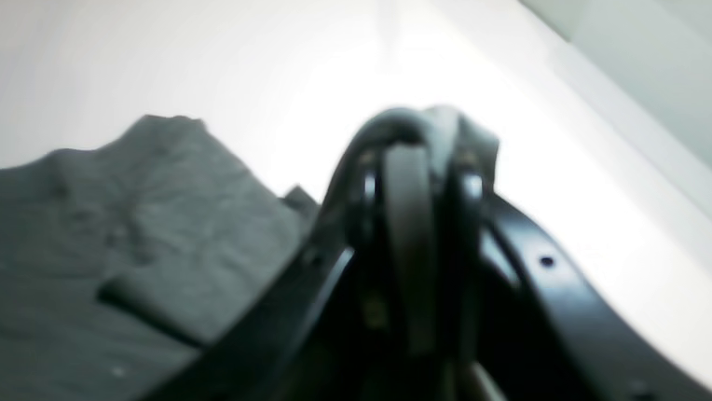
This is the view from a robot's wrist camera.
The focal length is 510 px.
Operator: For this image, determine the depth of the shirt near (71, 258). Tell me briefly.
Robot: The depth of the shirt near (71, 258) is 0.353 m.
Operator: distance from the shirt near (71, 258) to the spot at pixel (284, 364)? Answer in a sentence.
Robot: The shirt near (71, 258) and the spot at pixel (284, 364) sit about 0.334 m from each other.
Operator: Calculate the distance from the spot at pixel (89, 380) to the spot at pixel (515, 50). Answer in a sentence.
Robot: The direct distance between the spot at pixel (89, 380) and the spot at pixel (515, 50) works out to 0.511 m.
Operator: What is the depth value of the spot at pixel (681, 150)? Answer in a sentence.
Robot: Seen from the camera, the spot at pixel (681, 150) lies at a depth of 0.515 m.
